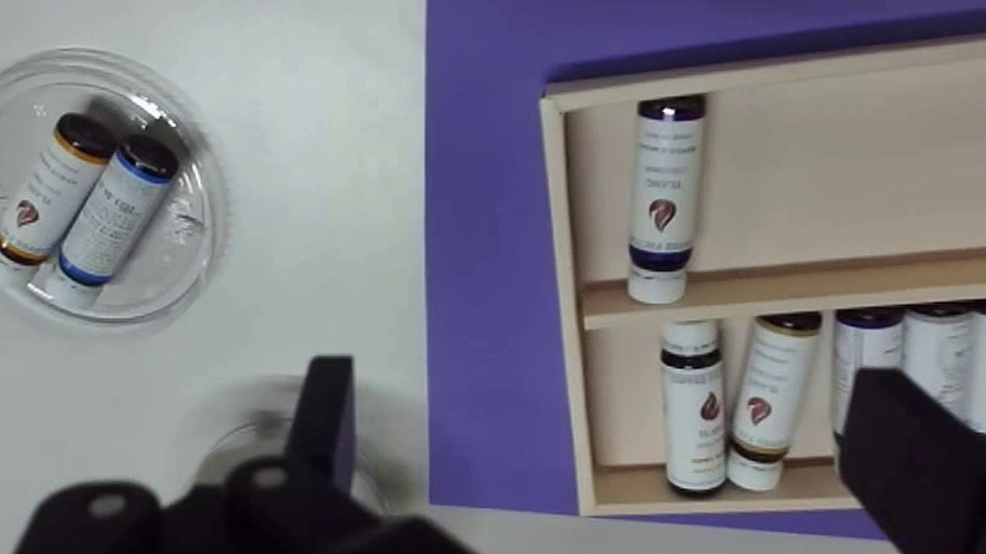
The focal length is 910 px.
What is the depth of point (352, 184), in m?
0.372
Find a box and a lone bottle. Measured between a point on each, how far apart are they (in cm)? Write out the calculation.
Box: at (951, 163), depth ≈ 33.8 cm
Lone bottle: at (665, 181), depth ≈ 32.9 cm
Difference across the image ≈ 10.9 cm
Depth difference = 33.8 − 32.9 = 0.9 cm
Total distance = √(difference across the image² + depth difference²) = √(10.9² + 0.9²) = 10.9 cm
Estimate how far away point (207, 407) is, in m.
0.423
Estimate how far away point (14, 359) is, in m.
0.424
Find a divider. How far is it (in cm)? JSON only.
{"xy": [877, 277], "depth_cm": 34.7}
